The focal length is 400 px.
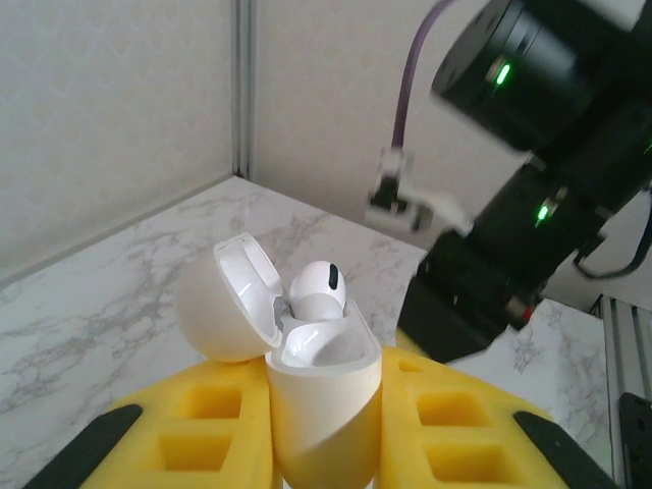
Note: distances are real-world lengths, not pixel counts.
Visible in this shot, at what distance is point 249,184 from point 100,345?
1.466ft

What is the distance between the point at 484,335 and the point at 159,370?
34.9 centimetres

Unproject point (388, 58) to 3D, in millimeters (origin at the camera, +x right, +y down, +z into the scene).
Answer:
(106, -304, 649)

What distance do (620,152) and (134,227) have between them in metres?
0.637

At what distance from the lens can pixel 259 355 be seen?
69 mm

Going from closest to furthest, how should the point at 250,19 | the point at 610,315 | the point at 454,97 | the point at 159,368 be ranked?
the point at 454,97 < the point at 159,368 < the point at 610,315 < the point at 250,19

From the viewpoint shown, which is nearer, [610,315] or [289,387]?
[289,387]

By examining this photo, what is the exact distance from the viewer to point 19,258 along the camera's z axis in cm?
54.6

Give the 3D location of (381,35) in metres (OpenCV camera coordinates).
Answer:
(0.093, -0.337, 0.638)

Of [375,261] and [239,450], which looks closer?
[239,450]

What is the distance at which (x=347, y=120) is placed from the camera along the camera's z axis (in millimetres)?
733

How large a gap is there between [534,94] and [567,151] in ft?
0.144

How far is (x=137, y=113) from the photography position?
2.036ft

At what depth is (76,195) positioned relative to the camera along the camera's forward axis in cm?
58.3

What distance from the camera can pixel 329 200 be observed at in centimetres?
83.0

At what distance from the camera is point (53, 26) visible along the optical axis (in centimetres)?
47.3

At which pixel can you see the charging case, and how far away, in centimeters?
(324, 397), 6.3 centimeters

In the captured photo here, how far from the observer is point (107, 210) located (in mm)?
642
